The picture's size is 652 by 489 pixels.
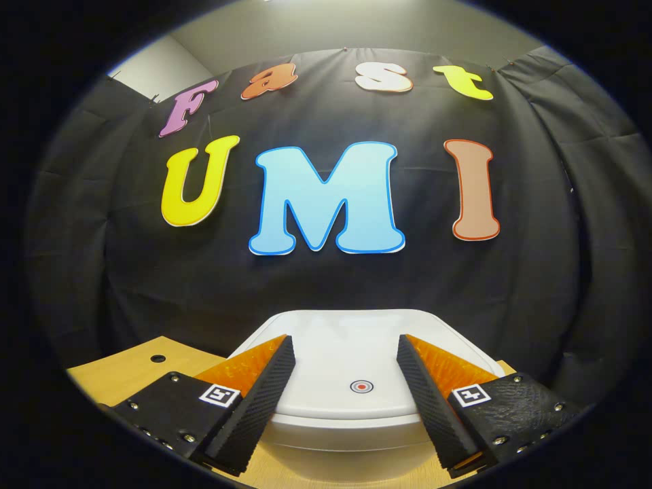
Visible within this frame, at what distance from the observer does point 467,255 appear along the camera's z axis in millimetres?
444

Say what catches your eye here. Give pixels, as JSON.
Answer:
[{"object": "white desktop bin", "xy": [344, 435]}]

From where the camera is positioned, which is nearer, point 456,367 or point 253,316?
point 456,367

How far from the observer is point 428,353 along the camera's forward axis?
111 millimetres

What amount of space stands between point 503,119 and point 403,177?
1.602ft

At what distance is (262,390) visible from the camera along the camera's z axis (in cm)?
8.0

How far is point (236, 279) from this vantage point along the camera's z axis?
51.0cm

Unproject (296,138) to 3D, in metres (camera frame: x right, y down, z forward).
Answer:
(-0.083, -0.315, 0.502)

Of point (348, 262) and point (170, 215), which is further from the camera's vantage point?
point (170, 215)

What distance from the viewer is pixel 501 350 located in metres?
0.419

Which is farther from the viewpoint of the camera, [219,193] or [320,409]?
[219,193]

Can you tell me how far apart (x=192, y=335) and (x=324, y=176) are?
672mm

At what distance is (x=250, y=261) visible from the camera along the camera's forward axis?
0.502 metres

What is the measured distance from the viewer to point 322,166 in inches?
18.76

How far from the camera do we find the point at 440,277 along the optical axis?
452 millimetres

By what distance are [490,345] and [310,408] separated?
2.102 feet

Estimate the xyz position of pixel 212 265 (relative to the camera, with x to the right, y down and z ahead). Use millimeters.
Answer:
(-305, 60, 523)

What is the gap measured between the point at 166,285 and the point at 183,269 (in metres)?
0.110
